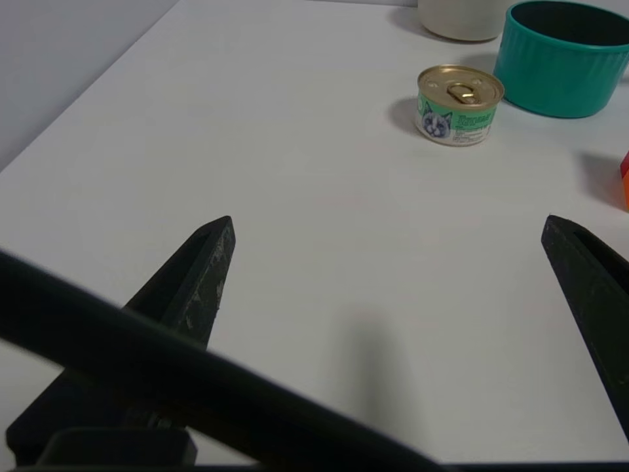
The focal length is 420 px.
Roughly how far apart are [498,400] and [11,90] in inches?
15.15

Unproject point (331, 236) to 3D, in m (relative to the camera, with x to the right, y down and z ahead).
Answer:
(0.011, 0.000, 0.259)

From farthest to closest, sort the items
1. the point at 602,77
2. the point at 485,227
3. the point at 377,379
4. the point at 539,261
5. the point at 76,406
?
the point at 602,77
the point at 485,227
the point at 539,261
the point at 377,379
the point at 76,406

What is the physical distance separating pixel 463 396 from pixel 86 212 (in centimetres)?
24.9

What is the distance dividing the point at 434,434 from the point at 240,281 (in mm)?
126

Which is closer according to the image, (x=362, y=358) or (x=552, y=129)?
(x=362, y=358)

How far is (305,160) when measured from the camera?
0.312 m

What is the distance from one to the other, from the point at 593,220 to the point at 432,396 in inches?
6.65

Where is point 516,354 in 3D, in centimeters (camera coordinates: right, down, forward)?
(10.0, 5.9, 20.1)

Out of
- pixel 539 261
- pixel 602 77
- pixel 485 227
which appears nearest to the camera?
pixel 539 261

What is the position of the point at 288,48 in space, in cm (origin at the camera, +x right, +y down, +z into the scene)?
(-2.6, -19.8, 44.8)

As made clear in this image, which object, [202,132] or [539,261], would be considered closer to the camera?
[539,261]

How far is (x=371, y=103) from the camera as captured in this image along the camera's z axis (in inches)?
14.43

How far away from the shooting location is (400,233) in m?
0.259

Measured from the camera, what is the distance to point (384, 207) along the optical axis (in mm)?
275

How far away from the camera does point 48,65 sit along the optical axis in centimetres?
36.0

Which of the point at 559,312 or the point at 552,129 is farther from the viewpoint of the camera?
the point at 552,129

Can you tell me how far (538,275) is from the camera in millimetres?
233

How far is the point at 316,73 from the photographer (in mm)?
406

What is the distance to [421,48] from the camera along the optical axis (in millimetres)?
446

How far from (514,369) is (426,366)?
0.043 metres

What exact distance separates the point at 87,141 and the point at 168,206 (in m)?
0.109

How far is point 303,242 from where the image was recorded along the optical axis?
0.257m
